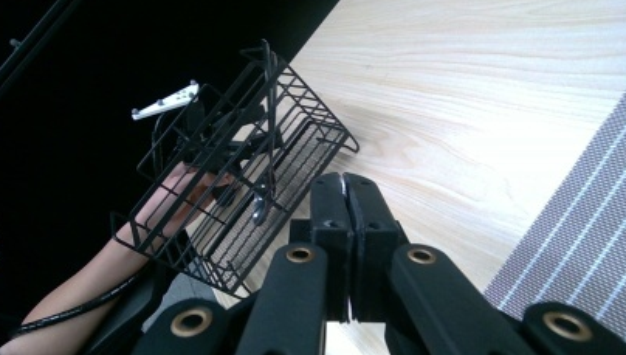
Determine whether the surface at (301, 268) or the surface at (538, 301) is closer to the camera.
the surface at (301, 268)
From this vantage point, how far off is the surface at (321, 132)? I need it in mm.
about 408 millimetres
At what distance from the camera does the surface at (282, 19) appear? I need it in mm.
about 1154 millimetres
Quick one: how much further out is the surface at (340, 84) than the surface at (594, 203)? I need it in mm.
about 262 millimetres
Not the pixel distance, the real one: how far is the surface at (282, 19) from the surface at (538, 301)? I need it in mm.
about 1163 millimetres
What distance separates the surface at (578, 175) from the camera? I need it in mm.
about 215 millimetres
